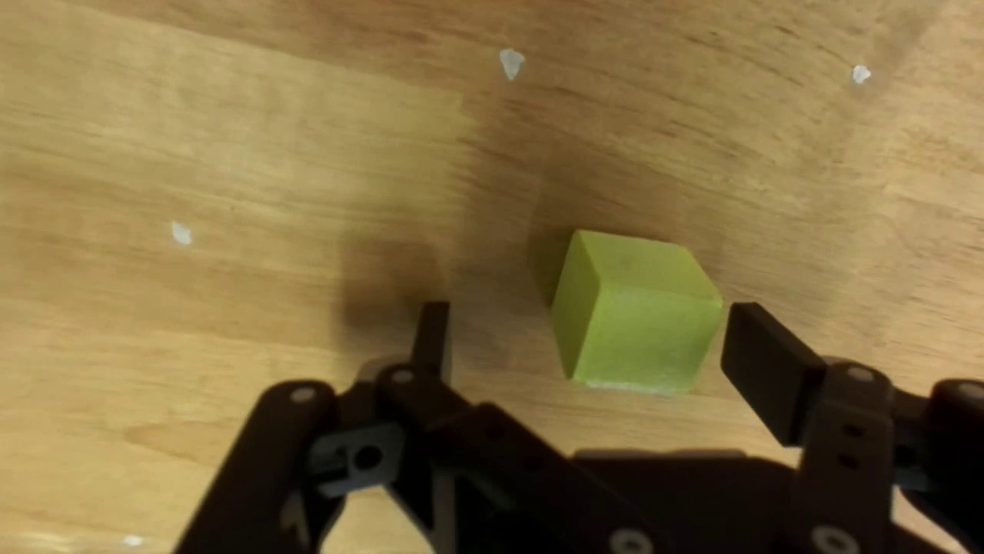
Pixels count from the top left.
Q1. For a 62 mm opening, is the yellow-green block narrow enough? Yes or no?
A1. Yes

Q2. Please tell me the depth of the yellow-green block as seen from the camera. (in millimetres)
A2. Estimated at 134 mm.

